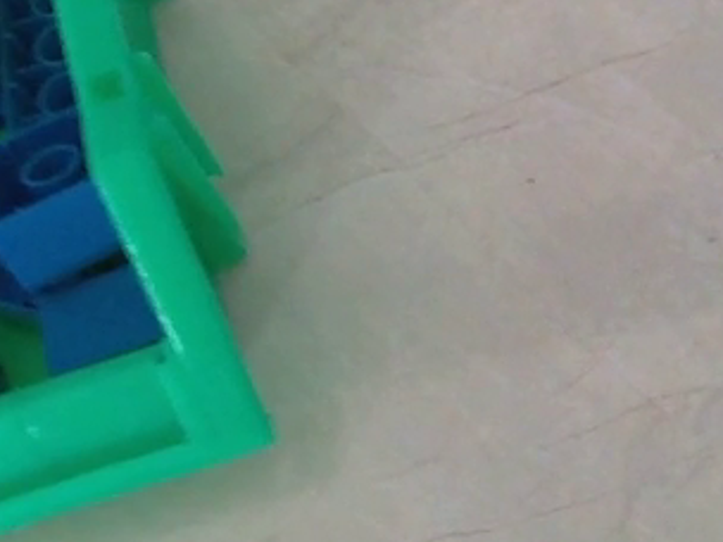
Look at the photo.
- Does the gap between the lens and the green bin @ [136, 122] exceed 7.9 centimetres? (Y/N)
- Y
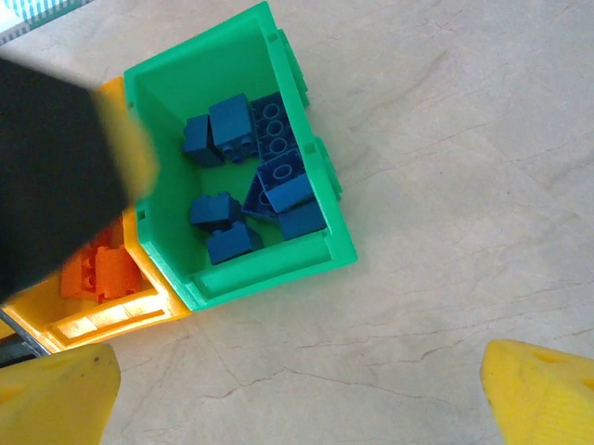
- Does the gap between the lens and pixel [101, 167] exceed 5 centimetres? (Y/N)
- Y
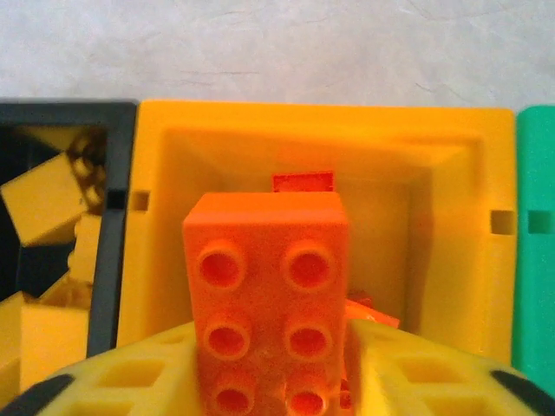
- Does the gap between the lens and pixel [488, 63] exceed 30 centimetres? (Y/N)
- N
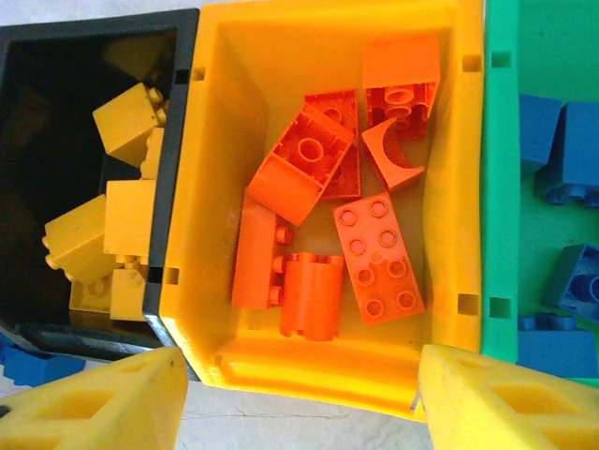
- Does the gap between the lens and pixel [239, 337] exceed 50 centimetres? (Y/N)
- N
